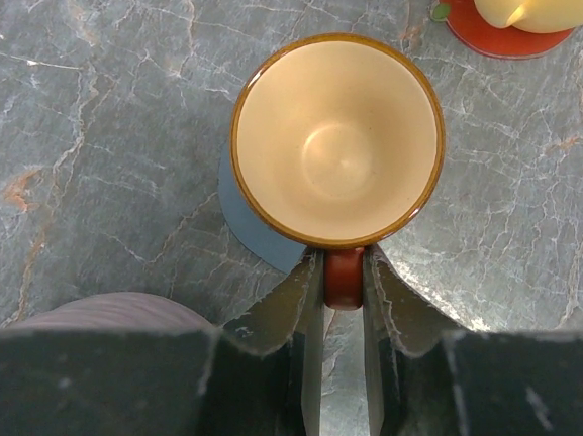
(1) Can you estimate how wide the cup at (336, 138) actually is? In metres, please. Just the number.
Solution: 0.062
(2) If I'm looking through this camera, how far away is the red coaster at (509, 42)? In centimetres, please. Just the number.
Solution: 20.1
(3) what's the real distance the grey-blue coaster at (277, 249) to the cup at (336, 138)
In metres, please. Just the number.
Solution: 0.071
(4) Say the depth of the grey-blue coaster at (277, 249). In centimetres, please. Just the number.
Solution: 18.6
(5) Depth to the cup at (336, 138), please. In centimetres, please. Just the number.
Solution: 13.4
